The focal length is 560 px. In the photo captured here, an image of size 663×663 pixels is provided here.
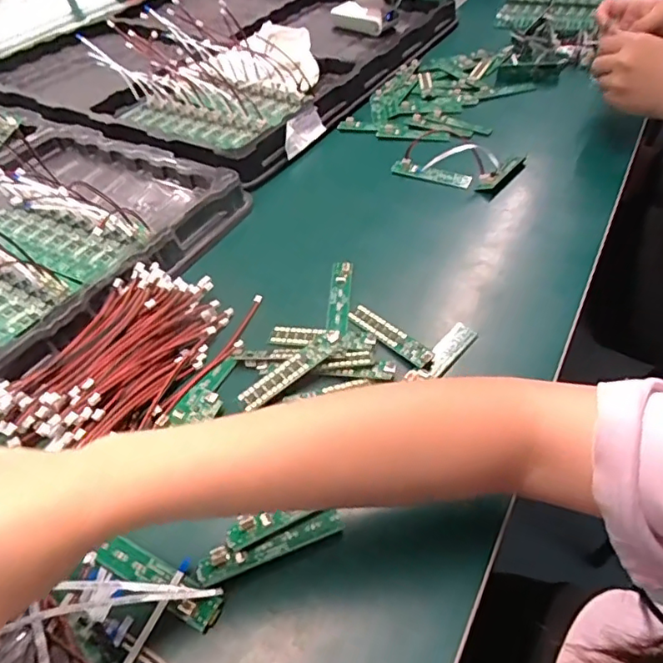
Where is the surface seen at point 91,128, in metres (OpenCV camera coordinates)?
(-0.272, -0.231, 0.622)

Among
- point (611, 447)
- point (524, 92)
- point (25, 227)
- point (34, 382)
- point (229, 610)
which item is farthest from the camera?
point (524, 92)

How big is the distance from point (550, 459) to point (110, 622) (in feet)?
0.81

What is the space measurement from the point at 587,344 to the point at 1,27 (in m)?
1.58

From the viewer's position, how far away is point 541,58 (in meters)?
0.72

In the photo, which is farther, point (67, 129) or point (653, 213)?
point (653, 213)

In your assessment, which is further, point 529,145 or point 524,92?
point 524,92

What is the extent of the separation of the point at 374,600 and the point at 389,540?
32 millimetres

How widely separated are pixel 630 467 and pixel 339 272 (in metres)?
0.29

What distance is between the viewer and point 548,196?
1.818 ft

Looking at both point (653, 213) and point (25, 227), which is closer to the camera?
point (25, 227)

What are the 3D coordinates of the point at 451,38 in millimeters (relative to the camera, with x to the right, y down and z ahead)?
(185, -451, 831)

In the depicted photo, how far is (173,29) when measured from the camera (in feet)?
2.30

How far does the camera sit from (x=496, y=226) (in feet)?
1.69

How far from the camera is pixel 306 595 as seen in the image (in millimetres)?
314

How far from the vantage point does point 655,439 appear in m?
0.23

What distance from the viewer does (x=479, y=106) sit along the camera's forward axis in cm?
67.5

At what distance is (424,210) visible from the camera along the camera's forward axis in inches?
21.57

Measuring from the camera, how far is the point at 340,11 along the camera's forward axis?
84.1cm

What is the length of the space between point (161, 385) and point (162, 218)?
22.4 centimetres

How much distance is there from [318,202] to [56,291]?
251mm

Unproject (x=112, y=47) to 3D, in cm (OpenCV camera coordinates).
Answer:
(-26.6, -34.5, 66.2)

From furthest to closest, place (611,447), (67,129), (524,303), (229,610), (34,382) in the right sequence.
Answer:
(67,129)
(524,303)
(34,382)
(229,610)
(611,447)
